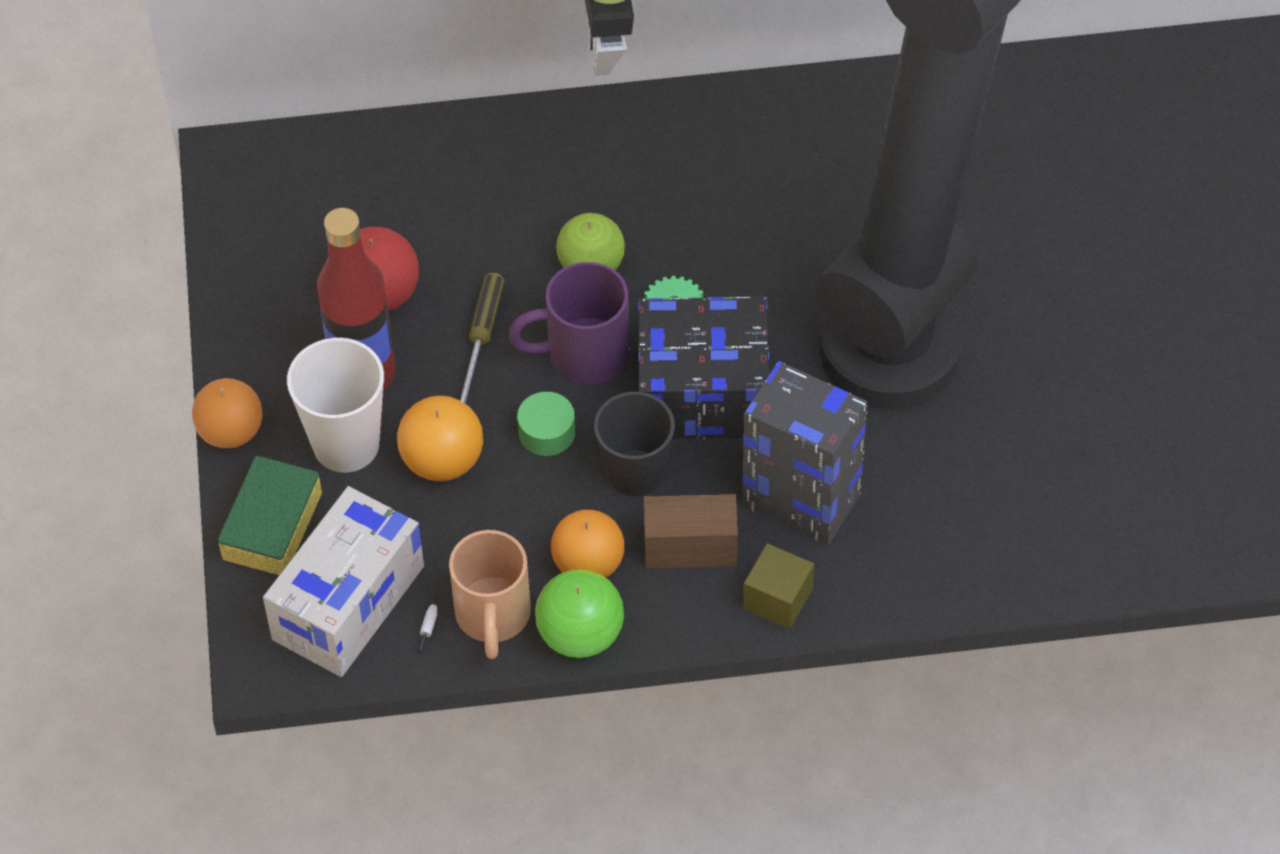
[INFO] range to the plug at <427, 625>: 10 feet.
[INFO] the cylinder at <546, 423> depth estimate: 10 feet.
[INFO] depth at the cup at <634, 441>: 10 feet.
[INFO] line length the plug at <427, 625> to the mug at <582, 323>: 1 foot.
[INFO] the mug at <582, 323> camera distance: 10 feet.
